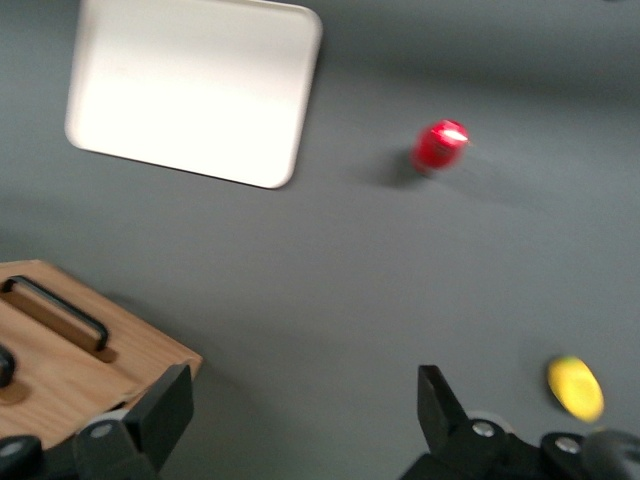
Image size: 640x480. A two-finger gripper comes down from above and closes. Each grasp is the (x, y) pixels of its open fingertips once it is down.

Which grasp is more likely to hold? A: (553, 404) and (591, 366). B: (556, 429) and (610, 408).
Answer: A

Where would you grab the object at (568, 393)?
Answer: [[542, 397], [597, 371]]

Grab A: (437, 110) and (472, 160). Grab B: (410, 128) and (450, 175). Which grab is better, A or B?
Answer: A

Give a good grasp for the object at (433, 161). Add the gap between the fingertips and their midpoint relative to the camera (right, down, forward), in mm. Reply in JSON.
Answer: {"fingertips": [[421, 123], [461, 163]], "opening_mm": 63, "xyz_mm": [129, -108, 424]}

